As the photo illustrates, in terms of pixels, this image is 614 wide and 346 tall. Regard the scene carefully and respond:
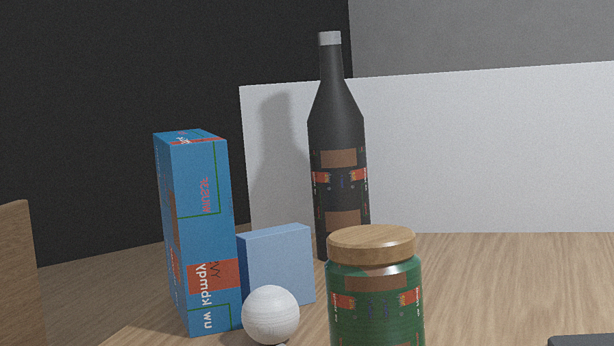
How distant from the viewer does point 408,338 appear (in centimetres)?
49.8

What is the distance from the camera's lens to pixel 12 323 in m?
2.289

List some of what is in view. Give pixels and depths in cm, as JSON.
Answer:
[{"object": "ball", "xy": [270, 314], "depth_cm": 70.1}, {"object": "jar", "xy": [374, 287], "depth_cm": 48.6}, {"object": "box", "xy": [199, 230], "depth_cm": 75.0}]

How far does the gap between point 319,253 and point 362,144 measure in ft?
0.518

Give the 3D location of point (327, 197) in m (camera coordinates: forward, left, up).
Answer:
(0.982, -0.026, -0.032)

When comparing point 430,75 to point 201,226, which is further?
point 430,75

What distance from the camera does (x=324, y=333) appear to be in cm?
74.6

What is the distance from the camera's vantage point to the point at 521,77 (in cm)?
104.1

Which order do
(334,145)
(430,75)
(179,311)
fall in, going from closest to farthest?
(179,311), (334,145), (430,75)

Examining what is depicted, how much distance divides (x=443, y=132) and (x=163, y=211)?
17.09 inches

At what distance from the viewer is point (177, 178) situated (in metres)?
0.738

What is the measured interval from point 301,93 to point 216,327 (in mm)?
470

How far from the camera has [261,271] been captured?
80.5cm

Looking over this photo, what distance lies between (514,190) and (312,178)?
0.297 metres

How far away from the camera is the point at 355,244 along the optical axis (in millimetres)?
489

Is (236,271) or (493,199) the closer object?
(236,271)

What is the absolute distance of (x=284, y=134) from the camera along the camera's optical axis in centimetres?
115.7

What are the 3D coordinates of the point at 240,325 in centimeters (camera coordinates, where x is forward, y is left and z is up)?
(77.6, 6.8, -15.7)
